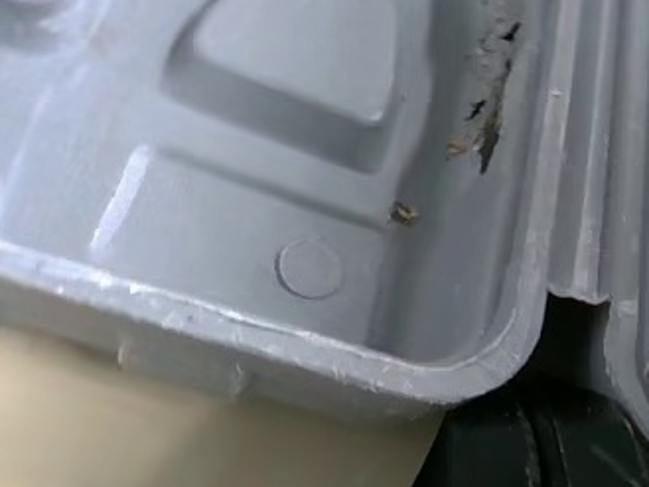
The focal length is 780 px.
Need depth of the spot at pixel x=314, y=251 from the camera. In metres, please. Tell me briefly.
0.103 m.
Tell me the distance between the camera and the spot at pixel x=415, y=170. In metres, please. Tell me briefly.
0.111 m from the camera.
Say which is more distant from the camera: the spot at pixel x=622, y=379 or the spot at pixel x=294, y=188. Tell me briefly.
the spot at pixel x=294, y=188
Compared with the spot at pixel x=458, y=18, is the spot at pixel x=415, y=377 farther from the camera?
No.
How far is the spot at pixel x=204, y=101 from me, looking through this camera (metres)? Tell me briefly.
Roughly 0.110 m.
